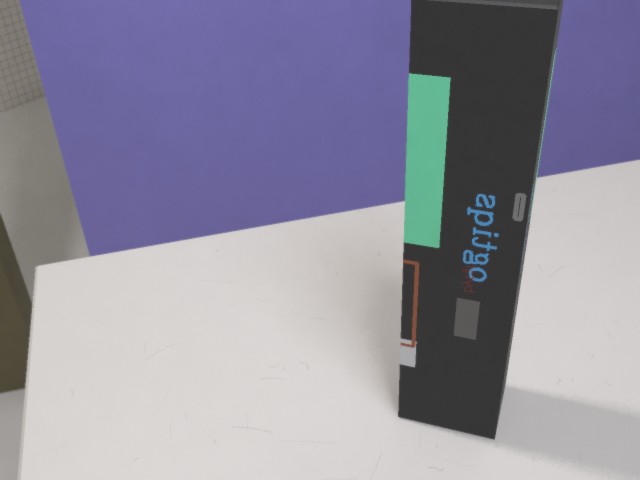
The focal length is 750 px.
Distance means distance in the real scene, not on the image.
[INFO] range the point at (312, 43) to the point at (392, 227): 31.7 cm
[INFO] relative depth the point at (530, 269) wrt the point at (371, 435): 8.9 cm
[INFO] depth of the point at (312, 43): 71.5 cm
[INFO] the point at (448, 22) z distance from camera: 22.8 cm
